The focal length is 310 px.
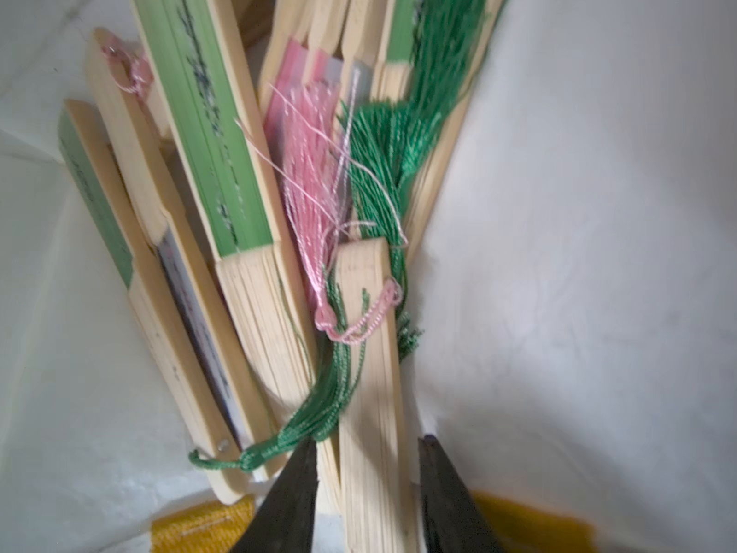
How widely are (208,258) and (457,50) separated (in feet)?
0.375

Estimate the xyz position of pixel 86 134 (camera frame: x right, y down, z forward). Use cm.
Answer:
(-13.7, -6.4, 15.1)

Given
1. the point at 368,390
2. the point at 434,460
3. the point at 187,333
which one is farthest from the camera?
the point at 187,333

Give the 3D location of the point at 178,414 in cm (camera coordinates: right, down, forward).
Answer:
(-8.9, 6.1, 14.7)

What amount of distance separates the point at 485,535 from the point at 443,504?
1.0cm

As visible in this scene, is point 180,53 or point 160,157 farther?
point 160,157

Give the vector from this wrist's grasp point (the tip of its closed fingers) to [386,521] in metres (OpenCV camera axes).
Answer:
(0.005, 0.026, 0.009)

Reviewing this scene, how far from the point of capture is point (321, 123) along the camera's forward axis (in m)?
0.107

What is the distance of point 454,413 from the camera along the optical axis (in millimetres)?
119

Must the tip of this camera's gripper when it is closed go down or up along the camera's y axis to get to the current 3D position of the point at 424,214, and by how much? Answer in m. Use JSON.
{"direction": "up", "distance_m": 0.072}

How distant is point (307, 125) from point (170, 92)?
0.175 ft

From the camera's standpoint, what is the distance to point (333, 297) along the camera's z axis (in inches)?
4.33

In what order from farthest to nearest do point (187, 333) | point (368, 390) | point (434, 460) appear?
1. point (187, 333)
2. point (368, 390)
3. point (434, 460)

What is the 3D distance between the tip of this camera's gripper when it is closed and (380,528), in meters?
0.031

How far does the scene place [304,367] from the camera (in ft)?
0.366

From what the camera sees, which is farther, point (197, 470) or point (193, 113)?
point (197, 470)

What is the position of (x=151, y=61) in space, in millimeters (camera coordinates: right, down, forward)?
(-80, -74, 115)

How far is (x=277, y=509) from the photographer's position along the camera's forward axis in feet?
0.220

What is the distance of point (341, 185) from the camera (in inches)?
4.37

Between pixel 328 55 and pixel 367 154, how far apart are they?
34 millimetres

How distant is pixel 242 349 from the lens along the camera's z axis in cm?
12.2

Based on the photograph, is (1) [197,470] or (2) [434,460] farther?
(1) [197,470]

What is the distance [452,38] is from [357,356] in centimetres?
10.1

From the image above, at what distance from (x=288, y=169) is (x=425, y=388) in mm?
94

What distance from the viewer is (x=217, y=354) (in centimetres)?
12.0

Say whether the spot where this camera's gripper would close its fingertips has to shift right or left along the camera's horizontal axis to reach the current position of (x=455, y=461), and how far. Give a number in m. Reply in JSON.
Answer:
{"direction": "right", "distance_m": 0.032}

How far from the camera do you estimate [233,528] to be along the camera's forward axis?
127 millimetres
